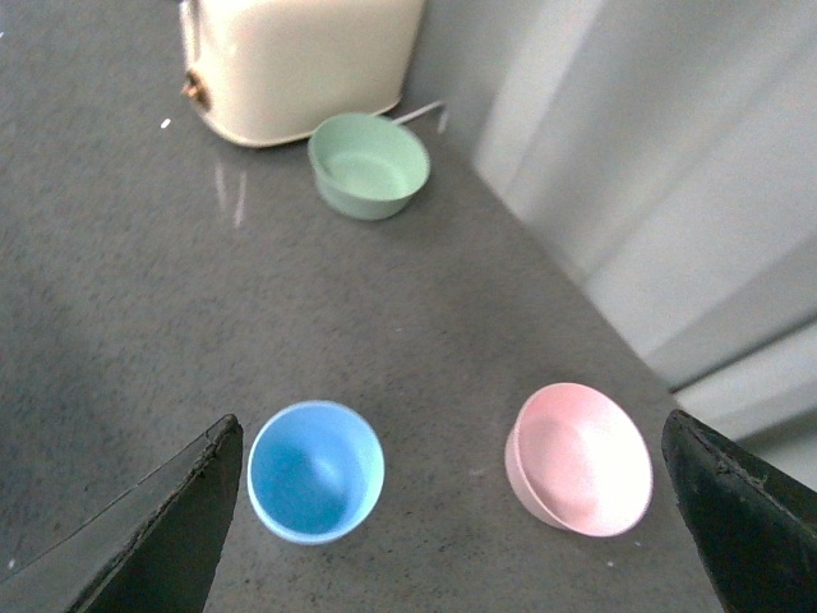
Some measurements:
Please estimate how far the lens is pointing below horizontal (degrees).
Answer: 53 degrees
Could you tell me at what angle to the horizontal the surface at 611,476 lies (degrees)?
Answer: 58 degrees
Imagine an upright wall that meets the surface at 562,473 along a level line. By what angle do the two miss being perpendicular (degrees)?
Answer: 2 degrees
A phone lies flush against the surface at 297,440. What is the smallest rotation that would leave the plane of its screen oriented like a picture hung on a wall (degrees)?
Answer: 26 degrees
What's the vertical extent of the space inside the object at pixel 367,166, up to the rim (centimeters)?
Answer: 3.7 centimetres
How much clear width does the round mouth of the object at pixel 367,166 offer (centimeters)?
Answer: 11.3 centimetres
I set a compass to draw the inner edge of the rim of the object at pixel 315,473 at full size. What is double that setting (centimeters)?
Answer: 7.1 centimetres
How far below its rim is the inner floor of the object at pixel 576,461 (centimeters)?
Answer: 4.3 centimetres
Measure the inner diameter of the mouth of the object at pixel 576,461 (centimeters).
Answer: 11.3 centimetres
